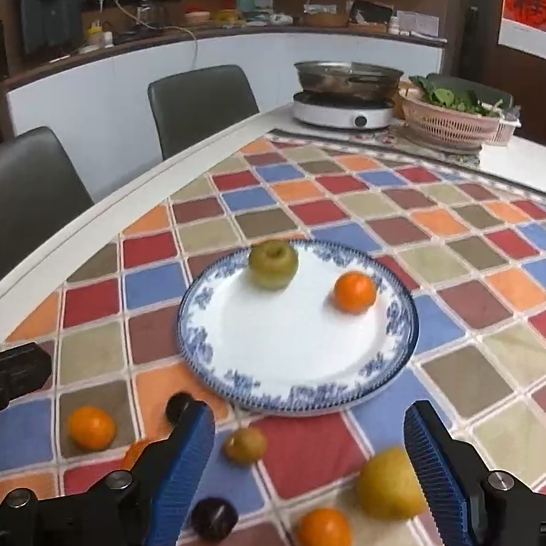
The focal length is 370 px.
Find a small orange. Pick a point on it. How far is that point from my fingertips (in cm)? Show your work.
Where the fingertips would meet: pixel (312, 409), depth ≈ 12.9 cm
Small orange: pixel (353, 291), depth ≈ 32.8 cm
Forward = object depth - fingertip depth = 32.8 - 12.9 = 19.9 cm
Right of the fingertips ≈ 3.8 cm
Down from the fingertips ≈ -5.1 cm
Distance = sqrt(forward^2 + right^2 + down^2) = sqrt(19.9^2 + 3.8^2 + (-5.1)^2) = 20.9 cm
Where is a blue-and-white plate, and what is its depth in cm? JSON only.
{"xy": [214, 356], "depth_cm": 29.4}
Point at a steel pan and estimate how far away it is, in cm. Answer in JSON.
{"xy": [346, 80], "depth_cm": 67.9}
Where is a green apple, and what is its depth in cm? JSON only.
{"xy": [272, 264], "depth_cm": 33.7}
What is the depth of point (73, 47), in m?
0.920
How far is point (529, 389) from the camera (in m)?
0.284
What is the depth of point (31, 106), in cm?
66.1
